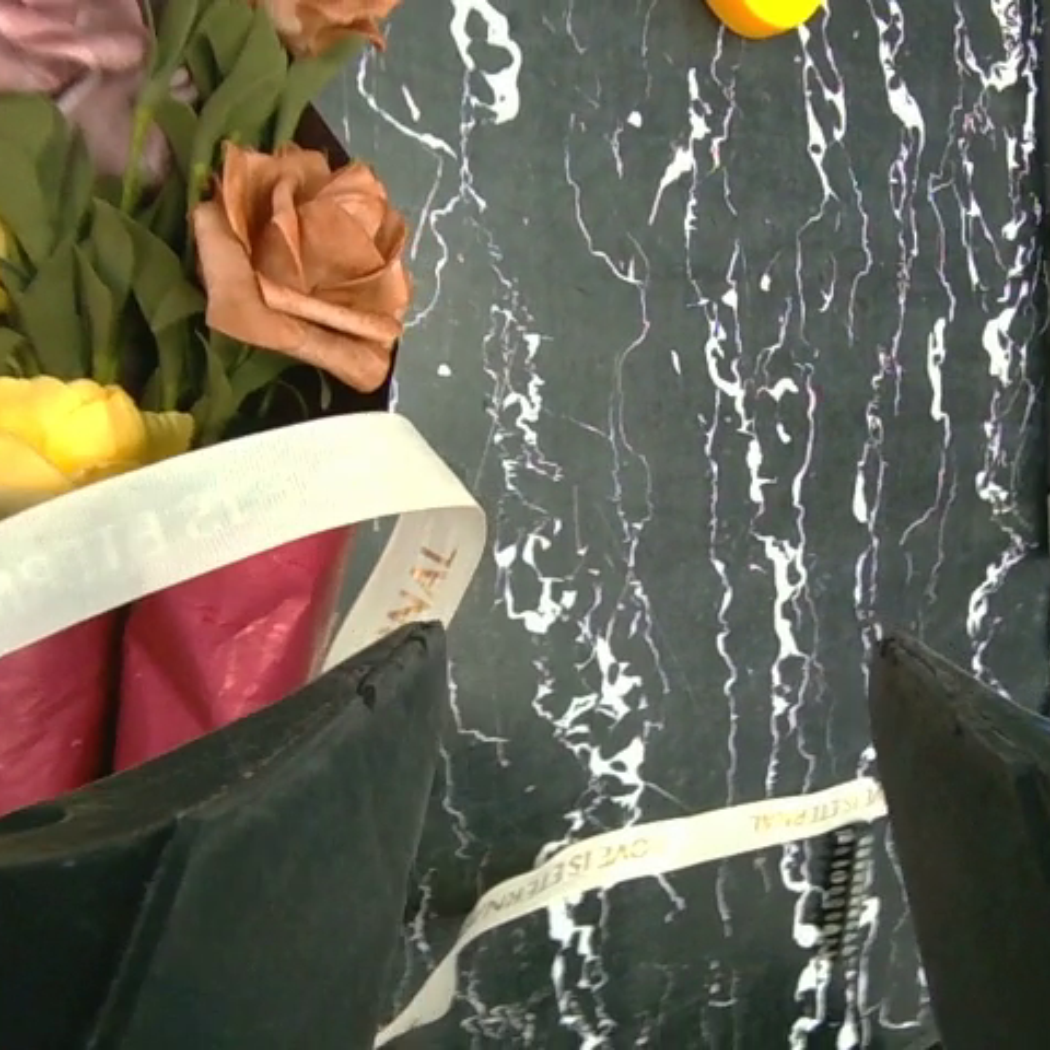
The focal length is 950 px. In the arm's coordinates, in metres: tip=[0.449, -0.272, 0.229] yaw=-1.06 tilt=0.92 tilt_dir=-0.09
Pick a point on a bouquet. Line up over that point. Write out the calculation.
Bouquet: at (82, 267)
Going straight down, the gripper lands at: (366, 538)
Gap right in the image ≈ -0.058 m
Gap up in the image ≈ 0.069 m
Image right, in the arm's axes = (cos(yaw), sin(yaw)) = (cos(-1.06), sin(-1.06)) = (0.489, -0.872)
Image up, in the arm's axes = (-sin(yaw), cos(yaw)) = (0.872, 0.489)
Move = gap right × image right + gap up × image up = -0.058 × (0.489, -0.872) + 0.069 × (0.872, 0.489) = (0.032, 0.084) m
New position = tip + move = (0.449, -0.272) + (0.032, 0.084) = (0.481, -0.188) m
Length of the move = √(0.032² + 0.084²) = 0.090 m
Already lined up (within 0.02 m)? 0.090 ≥ 0.02, so no
